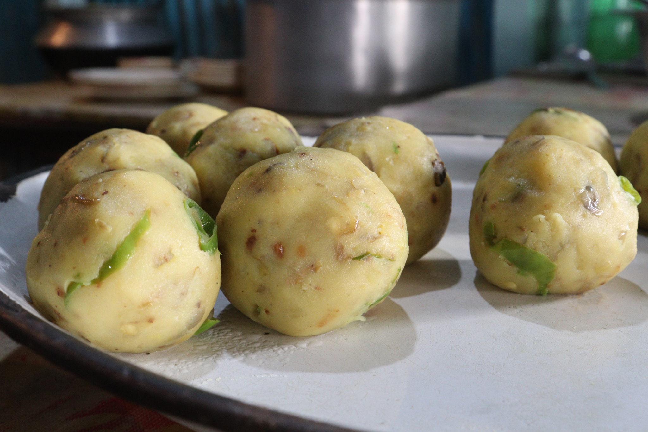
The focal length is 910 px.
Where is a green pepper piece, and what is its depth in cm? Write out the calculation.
Position in the image: (116, 255)
Edges: (66, 304), (150, 221)
Apparent span = √((150 - 66)² + (304 - 221)²) = 118 px
True span ≈ 2.9 cm
Depth = focal length × true span / apparent span = 910 × 2.9 / 118 = 22.4 cm
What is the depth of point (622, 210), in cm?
26.7
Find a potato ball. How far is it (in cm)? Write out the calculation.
Position in the image: (125, 263)
Edges: (28, 257), (218, 269)
Apparent span = √((218 - 28)² + (269 - 257)²) = 190 px
True span ≈ 4.7 cm
Depth = focal length × true span / apparent span = 910 × 4.7 / 190 = 22.5 cm
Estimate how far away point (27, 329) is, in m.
0.205
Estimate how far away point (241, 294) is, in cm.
24.5
